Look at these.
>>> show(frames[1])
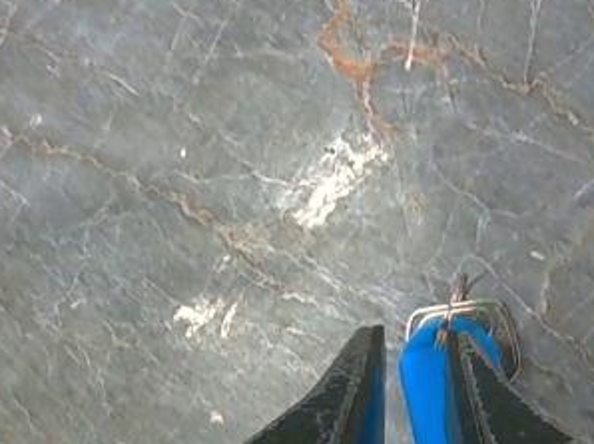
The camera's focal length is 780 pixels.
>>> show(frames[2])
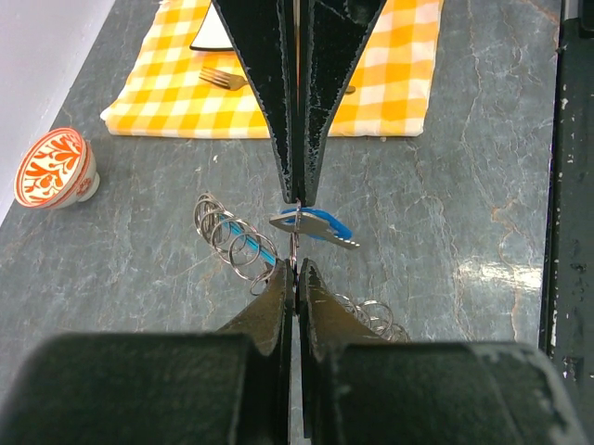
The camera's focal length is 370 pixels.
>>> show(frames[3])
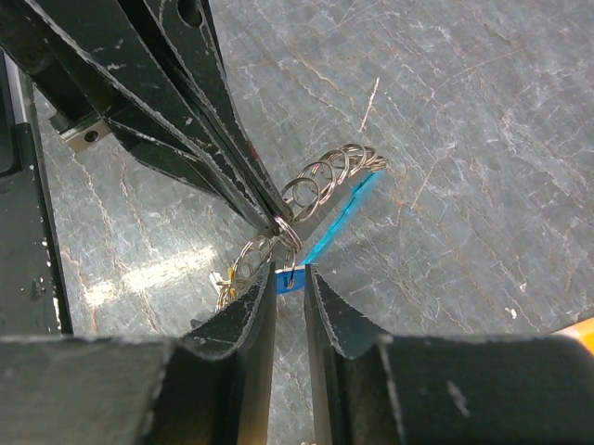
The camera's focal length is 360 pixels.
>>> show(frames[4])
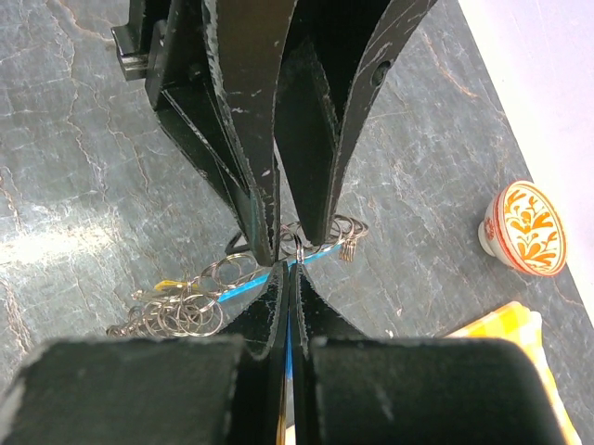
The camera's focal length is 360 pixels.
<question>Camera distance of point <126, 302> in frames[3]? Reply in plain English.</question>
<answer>Point <126, 302> in frames[3] lies at roughly 297 mm from the camera.</answer>
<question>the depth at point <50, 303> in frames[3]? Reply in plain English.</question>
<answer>As far as I can tell, point <50, 303> in frames[3] is 294 mm from the camera.</answer>
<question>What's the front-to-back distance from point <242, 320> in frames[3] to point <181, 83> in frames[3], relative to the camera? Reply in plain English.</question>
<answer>How much farther point <181, 83> in frames[3] is than point <242, 320> in frames[3] from the camera: 32 mm.</answer>
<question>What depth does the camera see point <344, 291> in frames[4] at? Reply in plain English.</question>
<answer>Point <344, 291> in frames[4] lies at roughly 348 mm from the camera.</answer>
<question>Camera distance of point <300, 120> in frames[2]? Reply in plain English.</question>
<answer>Seen from the camera, point <300, 120> in frames[2] lies at a depth of 110 mm.</answer>
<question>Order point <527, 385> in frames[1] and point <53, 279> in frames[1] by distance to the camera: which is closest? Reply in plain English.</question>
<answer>Of point <527, 385> in frames[1] and point <53, 279> in frames[1], the lower depth value goes to point <527, 385> in frames[1].</answer>
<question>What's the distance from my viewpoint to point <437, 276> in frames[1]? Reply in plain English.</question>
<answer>The distance from the camera to point <437, 276> in frames[1] is 171 mm.</answer>
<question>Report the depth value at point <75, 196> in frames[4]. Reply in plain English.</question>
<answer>The camera's distance to point <75, 196> in frames[4] comes out to 270 mm.</answer>
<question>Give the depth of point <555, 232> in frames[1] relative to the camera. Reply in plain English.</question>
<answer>Point <555, 232> in frames[1] is at a depth of 164 mm.</answer>
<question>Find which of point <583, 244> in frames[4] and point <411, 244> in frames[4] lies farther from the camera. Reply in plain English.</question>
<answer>Comparing point <583, 244> in frames[4] with point <411, 244> in frames[4], the object at greater depth is point <583, 244> in frames[4].</answer>
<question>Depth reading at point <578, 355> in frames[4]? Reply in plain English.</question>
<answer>The camera is separated from point <578, 355> in frames[4] by 478 mm.</answer>
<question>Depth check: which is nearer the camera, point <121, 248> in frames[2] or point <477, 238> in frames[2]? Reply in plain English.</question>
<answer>Comparing how far point <121, 248> in frames[2] and point <477, 238> in frames[2] are from the camera, the nearer is point <477, 238> in frames[2].</answer>
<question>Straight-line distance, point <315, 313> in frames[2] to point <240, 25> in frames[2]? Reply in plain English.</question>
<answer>Between point <315, 313> in frames[2] and point <240, 25> in frames[2], the distance is 73 mm.</answer>
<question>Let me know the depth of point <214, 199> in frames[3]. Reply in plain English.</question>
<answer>The camera's distance to point <214, 199> in frames[3] comes out to 324 mm.</answer>
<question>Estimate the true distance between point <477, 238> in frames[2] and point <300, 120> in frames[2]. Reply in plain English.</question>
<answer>The distance of point <477, 238> in frames[2] from point <300, 120> in frames[2] is about 255 mm.</answer>
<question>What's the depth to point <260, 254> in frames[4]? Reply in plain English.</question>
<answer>The depth of point <260, 254> in frames[4] is 148 mm.</answer>
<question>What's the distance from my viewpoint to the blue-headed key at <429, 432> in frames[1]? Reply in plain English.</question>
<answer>The blue-headed key at <429, 432> in frames[1] sits 165 mm from the camera.</answer>
